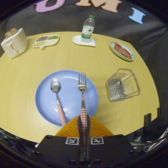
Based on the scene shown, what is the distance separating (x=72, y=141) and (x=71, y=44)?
19.14 inches

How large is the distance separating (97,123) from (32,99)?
0.25 meters

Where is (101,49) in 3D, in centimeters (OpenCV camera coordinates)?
(11.2, -25.0, 43.0)

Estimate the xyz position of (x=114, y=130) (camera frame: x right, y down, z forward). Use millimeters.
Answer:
(112, 195, 214)

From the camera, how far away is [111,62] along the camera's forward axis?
1.270ft

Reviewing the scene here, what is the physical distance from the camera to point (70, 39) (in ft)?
1.40

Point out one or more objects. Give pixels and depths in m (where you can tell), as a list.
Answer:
- wire cutlery holder [122,85]
- blue plate [69,79]: 0.281 m
- spoon [57,99]: 0.236 m
- cream toaster [14,44]
- fork [82,90]
- water bottle [87,29]

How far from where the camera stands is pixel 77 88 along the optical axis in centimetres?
27.2

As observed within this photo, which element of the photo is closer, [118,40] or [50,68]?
[50,68]

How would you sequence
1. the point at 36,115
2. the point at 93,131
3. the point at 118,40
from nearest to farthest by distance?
the point at 93,131 → the point at 36,115 → the point at 118,40

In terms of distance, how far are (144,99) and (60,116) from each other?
39.5 centimetres

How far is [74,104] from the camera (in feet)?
0.80

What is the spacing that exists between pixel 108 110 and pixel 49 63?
339mm

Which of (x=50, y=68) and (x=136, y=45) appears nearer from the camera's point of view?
(x=50, y=68)

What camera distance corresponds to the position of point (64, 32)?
0.47 metres

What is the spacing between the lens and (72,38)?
0.43m

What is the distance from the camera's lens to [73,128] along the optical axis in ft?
0.31

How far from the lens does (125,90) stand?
0.30m
